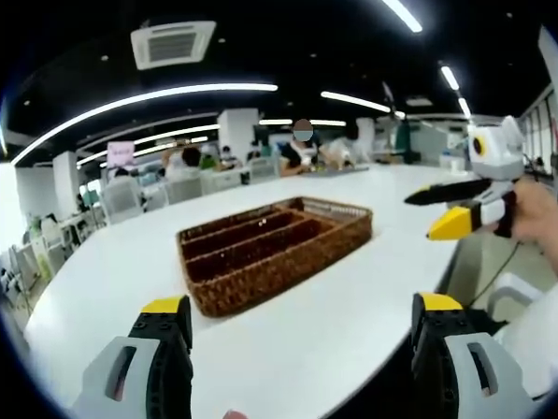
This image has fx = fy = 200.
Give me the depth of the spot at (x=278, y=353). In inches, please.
6.1 inches.

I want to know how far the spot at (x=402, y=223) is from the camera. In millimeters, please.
Estimated at 397 millimeters.

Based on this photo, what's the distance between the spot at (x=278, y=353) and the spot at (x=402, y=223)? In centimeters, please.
Straight line: 39.2 centimeters.

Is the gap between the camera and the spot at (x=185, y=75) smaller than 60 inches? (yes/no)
no

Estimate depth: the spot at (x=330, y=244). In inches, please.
Close to 11.8 inches.

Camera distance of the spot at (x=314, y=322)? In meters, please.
The spot at (x=314, y=322) sits about 0.191 meters away.

